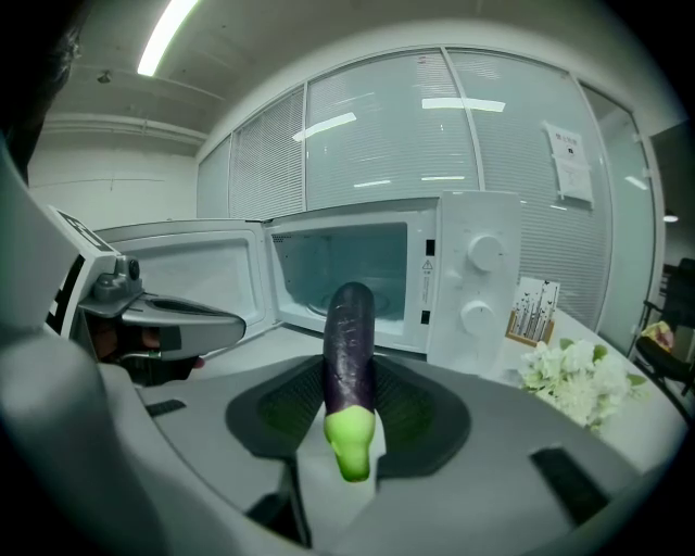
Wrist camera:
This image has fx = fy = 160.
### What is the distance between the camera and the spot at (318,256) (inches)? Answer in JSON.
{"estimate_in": 20.8}

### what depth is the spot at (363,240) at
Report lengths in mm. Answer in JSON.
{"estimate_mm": 529}

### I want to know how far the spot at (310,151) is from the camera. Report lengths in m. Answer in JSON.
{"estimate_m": 0.971}

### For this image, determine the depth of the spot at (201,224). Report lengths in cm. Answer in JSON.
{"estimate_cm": 21.6}

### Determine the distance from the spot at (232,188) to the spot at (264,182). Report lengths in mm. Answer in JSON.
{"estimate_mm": 562}

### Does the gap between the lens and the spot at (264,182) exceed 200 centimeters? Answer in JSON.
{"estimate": false}

